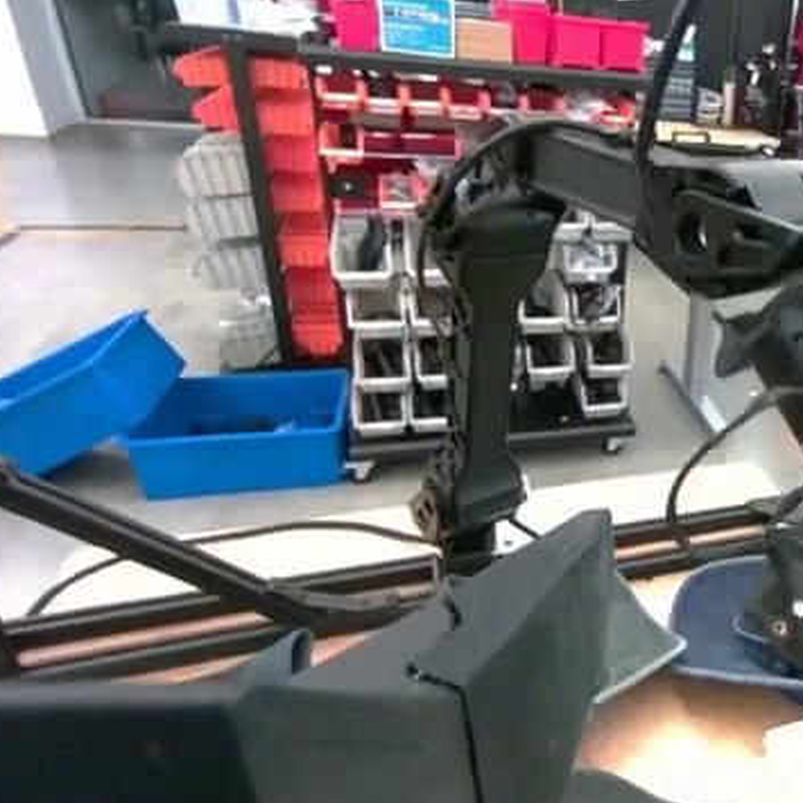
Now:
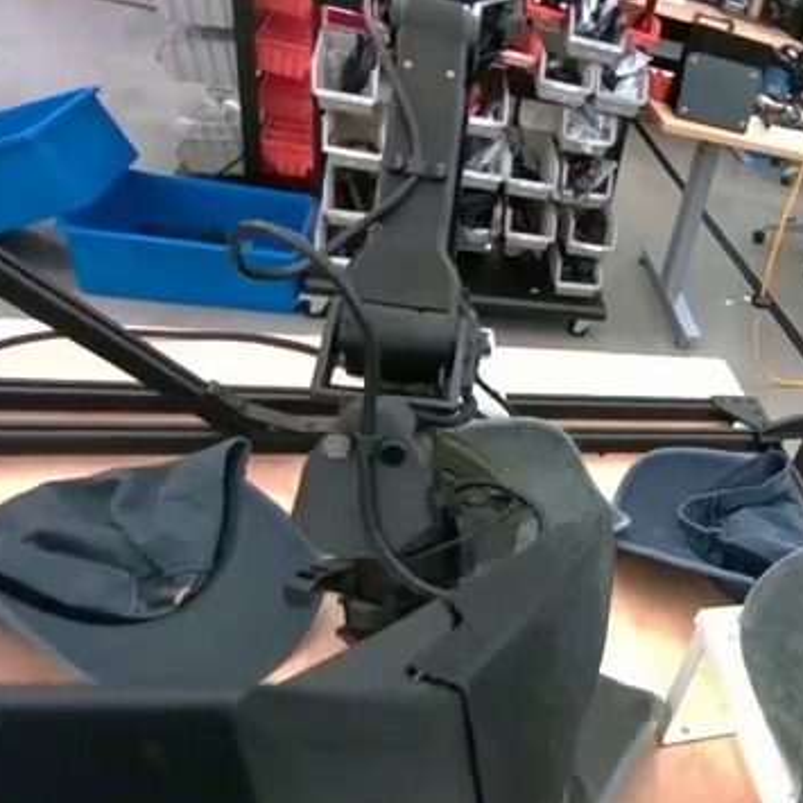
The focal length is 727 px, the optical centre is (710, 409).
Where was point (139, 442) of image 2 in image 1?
[210, 649]
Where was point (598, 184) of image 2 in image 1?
[607, 307]
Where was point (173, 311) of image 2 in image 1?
[228, 502]
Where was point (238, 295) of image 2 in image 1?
[287, 475]
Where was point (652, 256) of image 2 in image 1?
[671, 364]
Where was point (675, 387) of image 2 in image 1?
[711, 499]
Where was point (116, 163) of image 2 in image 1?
[167, 375]
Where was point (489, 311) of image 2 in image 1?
[525, 446]
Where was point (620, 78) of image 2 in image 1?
hidden
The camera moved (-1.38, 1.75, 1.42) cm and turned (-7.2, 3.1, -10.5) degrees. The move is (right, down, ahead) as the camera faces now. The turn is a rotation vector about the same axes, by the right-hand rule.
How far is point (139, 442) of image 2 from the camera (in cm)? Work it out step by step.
In image 1: (210, 649)
Lens distortion: too large to triangulate
Depth ≈ 58.5 cm
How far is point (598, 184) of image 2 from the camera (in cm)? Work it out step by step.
In image 1: (607, 307)
Lens distortion: small
Corrected for the turn = (607, 307) rotated by (7.2, -3.1, 10.5) degrees = (593, 189)
Shift in x = 593 - 598 = -5 px, too small to triangulate
Depth ≈ 227.0 cm
